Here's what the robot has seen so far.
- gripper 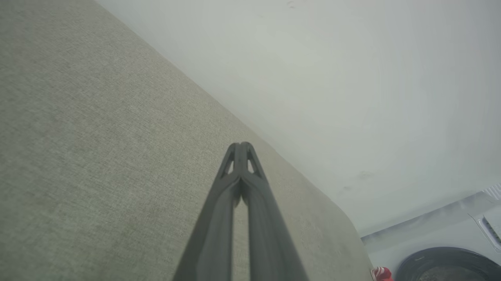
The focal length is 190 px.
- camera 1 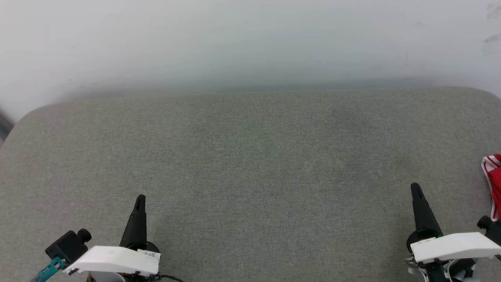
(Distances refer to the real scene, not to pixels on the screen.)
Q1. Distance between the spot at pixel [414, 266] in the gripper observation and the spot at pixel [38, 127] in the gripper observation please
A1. 1541 mm

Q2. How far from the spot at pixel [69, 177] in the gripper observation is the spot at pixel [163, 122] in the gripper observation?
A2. 117 mm

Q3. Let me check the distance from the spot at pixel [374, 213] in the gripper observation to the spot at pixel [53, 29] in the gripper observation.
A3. 1326 mm

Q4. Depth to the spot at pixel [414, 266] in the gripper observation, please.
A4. 989 mm

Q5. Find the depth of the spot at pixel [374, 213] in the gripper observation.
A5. 1015 mm

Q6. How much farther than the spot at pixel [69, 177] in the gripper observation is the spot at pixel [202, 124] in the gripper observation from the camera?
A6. 165 mm

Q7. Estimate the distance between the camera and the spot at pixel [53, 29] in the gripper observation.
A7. 209 mm

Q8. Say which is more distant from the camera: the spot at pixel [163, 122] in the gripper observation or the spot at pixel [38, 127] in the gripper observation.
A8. The spot at pixel [163, 122] in the gripper observation

